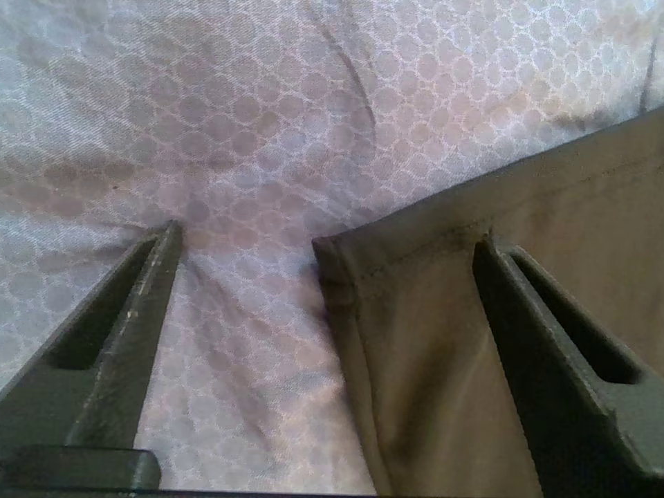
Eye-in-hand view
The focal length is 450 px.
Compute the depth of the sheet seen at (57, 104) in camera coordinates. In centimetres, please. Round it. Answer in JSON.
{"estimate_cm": 8}

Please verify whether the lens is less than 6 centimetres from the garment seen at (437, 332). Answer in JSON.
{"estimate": false}

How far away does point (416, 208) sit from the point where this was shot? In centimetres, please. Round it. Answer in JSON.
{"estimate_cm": 12}

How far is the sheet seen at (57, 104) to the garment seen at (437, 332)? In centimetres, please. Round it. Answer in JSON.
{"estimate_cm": 11}

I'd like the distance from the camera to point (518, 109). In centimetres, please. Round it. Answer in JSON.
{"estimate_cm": 14}

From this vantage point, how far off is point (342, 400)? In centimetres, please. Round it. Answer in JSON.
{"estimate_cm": 13}

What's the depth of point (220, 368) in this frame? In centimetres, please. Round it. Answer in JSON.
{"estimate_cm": 11}

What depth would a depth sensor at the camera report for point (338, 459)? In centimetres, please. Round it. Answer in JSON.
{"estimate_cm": 13}

